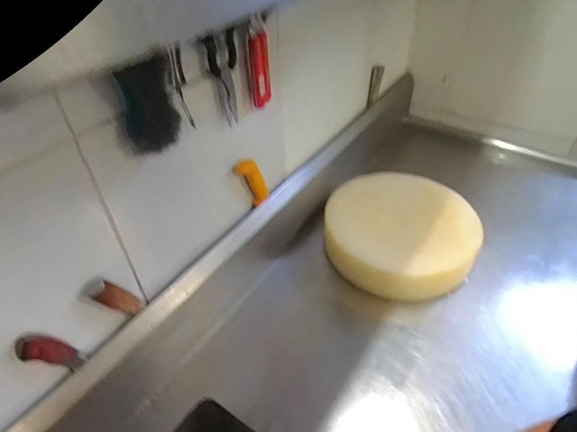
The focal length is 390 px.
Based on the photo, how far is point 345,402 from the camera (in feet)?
2.286

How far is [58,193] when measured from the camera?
1.906 feet

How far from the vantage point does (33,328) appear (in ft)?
1.835

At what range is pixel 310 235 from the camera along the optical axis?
0.952 metres

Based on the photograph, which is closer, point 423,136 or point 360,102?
point 360,102

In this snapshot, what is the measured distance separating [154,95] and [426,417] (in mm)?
672

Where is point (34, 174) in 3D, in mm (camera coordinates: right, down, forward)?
(-371, -61, 562)

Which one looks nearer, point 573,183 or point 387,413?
point 387,413

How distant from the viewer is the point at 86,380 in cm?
57.2

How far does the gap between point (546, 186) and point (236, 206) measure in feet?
3.260

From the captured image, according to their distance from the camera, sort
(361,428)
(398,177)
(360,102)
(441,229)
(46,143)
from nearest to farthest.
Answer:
(46,143)
(361,428)
(441,229)
(398,177)
(360,102)

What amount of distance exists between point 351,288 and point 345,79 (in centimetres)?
54.1

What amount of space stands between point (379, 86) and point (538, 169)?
1.947 ft

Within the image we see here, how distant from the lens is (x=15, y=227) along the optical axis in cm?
55.8

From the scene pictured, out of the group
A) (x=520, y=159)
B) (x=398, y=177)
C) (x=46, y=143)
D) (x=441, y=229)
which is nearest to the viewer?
(x=46, y=143)

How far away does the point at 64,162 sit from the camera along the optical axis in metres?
0.574

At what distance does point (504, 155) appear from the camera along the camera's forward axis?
1288 millimetres

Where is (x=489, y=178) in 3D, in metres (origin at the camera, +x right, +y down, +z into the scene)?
(0.713, -0.132, 1.366)

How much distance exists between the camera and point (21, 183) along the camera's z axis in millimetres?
557

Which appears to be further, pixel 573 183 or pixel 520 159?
pixel 520 159

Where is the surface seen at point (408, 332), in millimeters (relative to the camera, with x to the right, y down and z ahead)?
(250, 243, 801)

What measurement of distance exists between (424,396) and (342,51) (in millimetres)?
758

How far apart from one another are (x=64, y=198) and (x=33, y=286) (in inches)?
5.33
